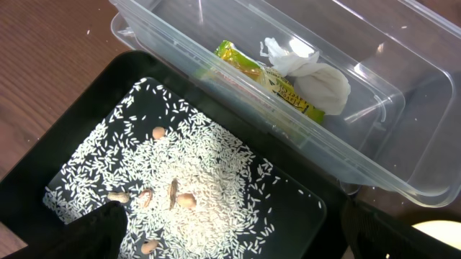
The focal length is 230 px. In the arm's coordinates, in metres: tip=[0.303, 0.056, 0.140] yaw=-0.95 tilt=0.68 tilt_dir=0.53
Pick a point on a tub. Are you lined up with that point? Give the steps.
Tub: pixel (403, 108)
Spot straight below the gripper: (219, 194)
Error right in the image ≈ 0.202 m
Error up in the image ≈ 0.095 m
Image right, in the arm's axes = (cos(yaw), sin(yaw)) = (cos(-0.95), sin(-0.95)) = (0.582, -0.813)
Image up, in the arm's axes = (-sin(yaw), cos(yaw)) = (0.813, 0.582)
Move = error right · image right + error up · image up = 0.202 · (0.582, -0.813) + 0.095 · (0.813, 0.582) = (0.195, -0.109) m
New position = tip + move = (0.303, 0.056) + (0.195, -0.109) = (0.498, -0.053) m
Distance to move = √(0.195² + (-0.109)²) = 0.223 m
Lined up (within 0.02 m)? 0.223 ≥ 0.02, so no
